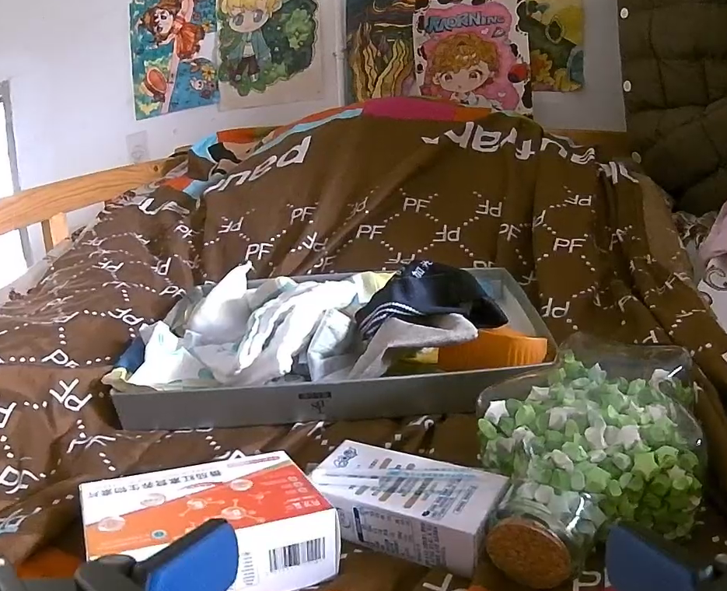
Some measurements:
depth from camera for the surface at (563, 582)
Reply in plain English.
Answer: 23.9 centimeters or so.
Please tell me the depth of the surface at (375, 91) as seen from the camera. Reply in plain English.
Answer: That's 125.6 centimeters.
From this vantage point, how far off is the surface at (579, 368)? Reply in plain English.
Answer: 34.6 centimeters or so.
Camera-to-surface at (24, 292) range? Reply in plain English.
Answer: Approximately 69.6 centimeters.
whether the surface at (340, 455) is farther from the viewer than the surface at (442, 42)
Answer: no
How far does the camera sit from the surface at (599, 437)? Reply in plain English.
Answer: I'd estimate 28.6 centimeters.
